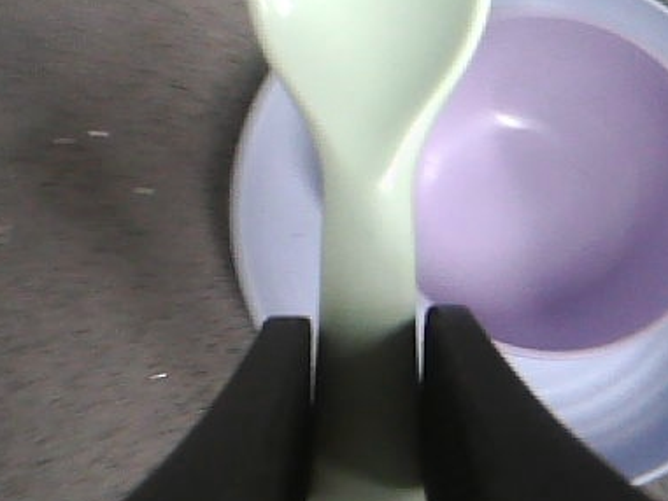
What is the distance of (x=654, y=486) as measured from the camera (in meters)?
0.332

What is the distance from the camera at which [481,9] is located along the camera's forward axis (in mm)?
120

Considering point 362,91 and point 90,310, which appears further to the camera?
point 90,310

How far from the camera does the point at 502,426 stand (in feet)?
0.286

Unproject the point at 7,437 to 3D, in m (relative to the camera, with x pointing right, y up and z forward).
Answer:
(-0.120, -0.068, 0.336)

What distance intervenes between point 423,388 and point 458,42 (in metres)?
0.048

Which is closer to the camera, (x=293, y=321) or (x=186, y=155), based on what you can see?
(x=293, y=321)

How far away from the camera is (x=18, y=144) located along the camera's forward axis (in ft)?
1.189

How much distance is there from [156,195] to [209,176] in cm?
2.3

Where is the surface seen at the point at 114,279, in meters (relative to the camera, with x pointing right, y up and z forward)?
(-0.086, -0.011, 0.348)

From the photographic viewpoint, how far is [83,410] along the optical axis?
33.8cm

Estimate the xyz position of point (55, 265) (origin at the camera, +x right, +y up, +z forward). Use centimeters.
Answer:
(-11.0, -0.5, 35.0)

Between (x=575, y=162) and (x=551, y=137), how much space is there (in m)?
0.014

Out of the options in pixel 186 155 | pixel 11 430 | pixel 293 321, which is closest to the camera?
pixel 293 321

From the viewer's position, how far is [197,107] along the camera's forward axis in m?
0.366

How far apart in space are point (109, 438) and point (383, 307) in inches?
9.67

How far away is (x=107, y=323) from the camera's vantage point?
0.345 meters

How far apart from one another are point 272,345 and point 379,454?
2.1 cm

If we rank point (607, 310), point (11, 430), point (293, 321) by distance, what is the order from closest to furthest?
point (293, 321)
point (607, 310)
point (11, 430)

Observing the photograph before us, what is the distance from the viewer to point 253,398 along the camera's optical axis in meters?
0.093

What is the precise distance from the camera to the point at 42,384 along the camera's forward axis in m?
0.340

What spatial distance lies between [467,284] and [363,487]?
233 millimetres

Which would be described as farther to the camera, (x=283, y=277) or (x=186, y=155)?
(x=186, y=155)
